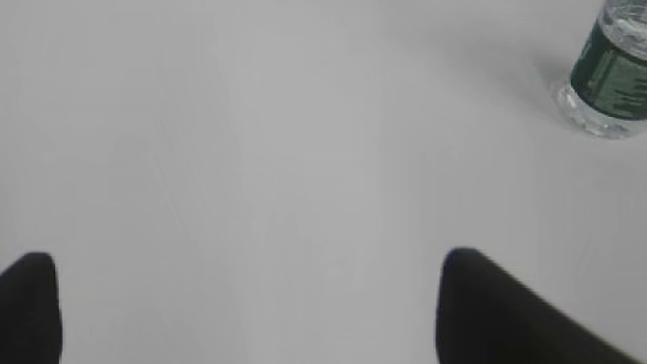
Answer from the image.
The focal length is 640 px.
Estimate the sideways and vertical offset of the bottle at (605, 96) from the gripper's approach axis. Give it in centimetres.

22.4 cm right / 6.1 cm down.

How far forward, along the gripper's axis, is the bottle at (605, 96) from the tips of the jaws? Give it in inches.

11.0 in.

